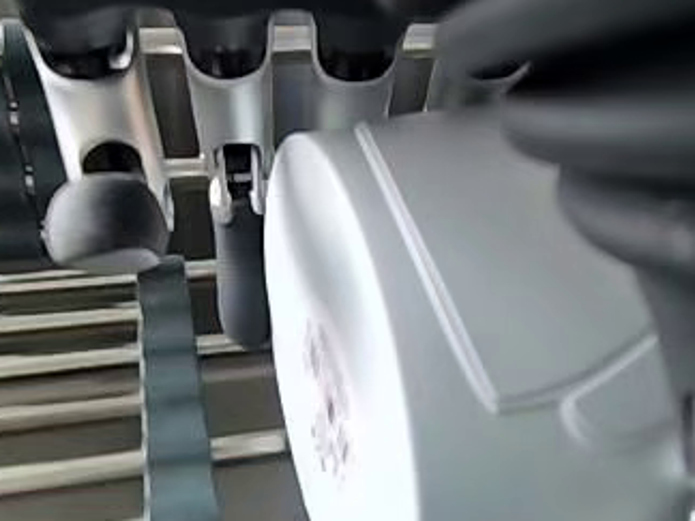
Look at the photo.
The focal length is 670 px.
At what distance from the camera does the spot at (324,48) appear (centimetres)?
Depth: 13.4 cm.
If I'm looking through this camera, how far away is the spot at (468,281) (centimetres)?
The depth is 8.8 cm.
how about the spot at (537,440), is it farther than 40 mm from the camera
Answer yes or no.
Yes.
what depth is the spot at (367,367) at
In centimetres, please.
I'd say 9.6 cm.
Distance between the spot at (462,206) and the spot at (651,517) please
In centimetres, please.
approx 4.9 cm
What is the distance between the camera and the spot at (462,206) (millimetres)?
Looks like 94 mm.
